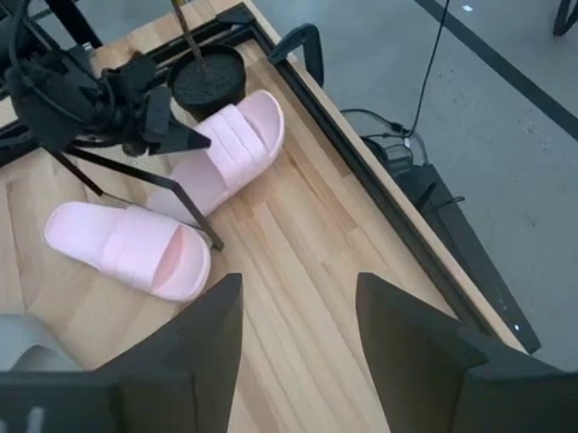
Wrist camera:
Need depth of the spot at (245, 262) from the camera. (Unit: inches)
Around 21.5 in.

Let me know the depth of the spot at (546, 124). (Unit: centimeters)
It's about 154.3 cm away.

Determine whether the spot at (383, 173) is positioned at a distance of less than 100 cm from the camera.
Yes

